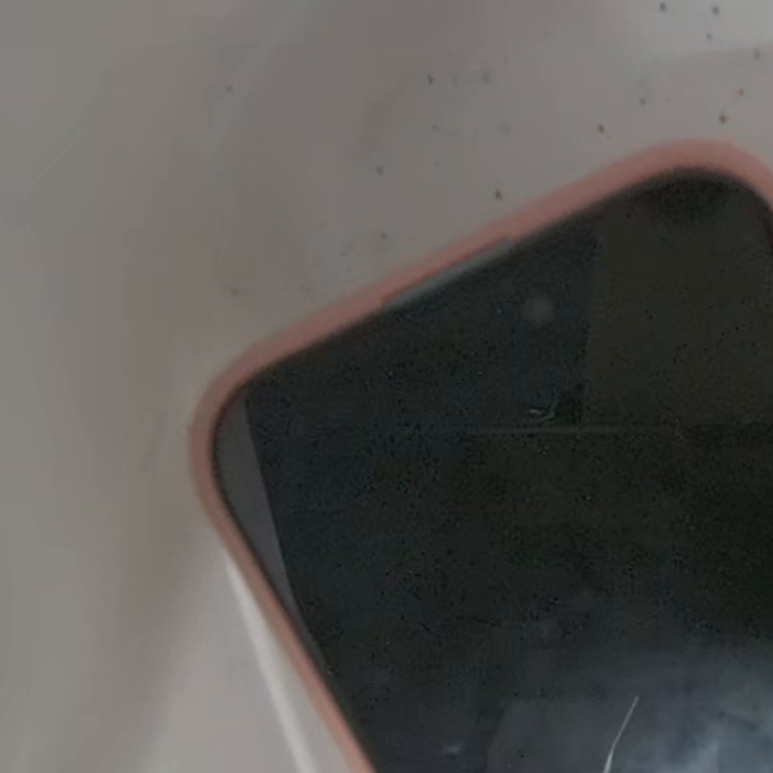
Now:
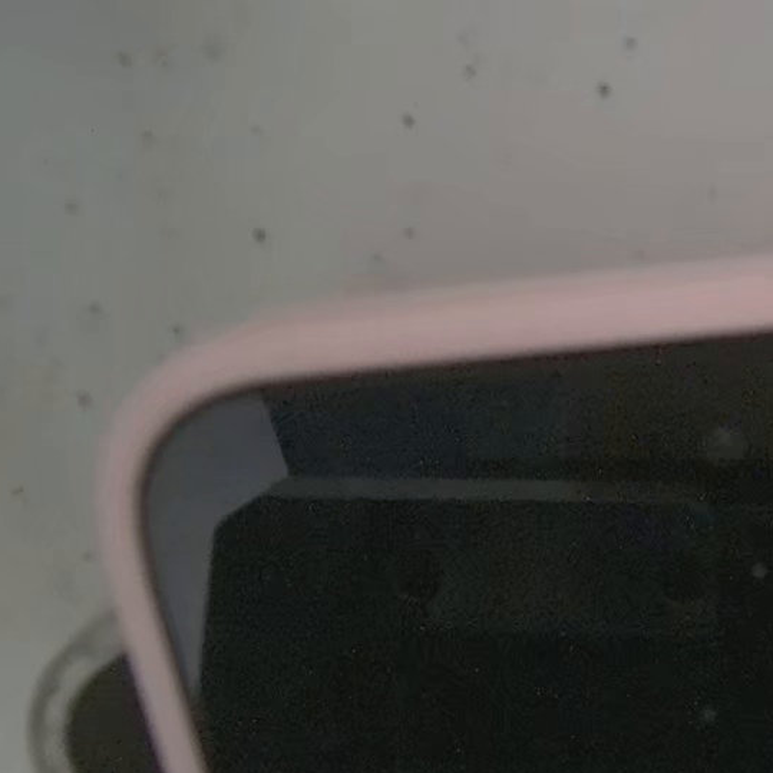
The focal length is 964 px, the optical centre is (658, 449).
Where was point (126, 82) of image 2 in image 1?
[432, 93]
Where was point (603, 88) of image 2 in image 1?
[723, 116]
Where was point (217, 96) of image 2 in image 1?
[485, 105]
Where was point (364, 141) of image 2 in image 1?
[573, 139]
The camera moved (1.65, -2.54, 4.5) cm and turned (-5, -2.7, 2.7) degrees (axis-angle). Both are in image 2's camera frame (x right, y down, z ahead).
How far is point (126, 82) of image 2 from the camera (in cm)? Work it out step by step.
Match in image 1: (432, 93)
Lens distortion: small, but non-square pixels can throw off triangulation
Estimated depth ≈ 7.7 cm
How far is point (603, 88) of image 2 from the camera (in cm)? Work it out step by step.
Match in image 1: (723, 116)
Lens distortion: small, but non-square pixels can throw off triangulation
Estimated depth ≈ 7.7 cm
